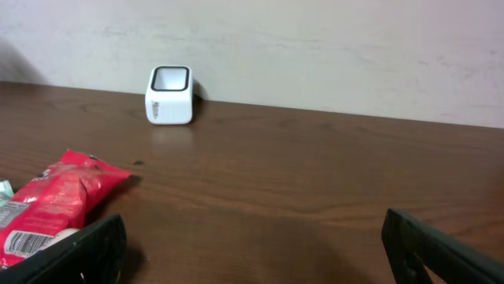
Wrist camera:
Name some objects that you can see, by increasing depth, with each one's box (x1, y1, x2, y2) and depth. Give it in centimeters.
1. red plastic package: [0, 151, 131, 267]; 27.1 cm
2. white square cup: [145, 65, 193, 125]; 47.0 cm

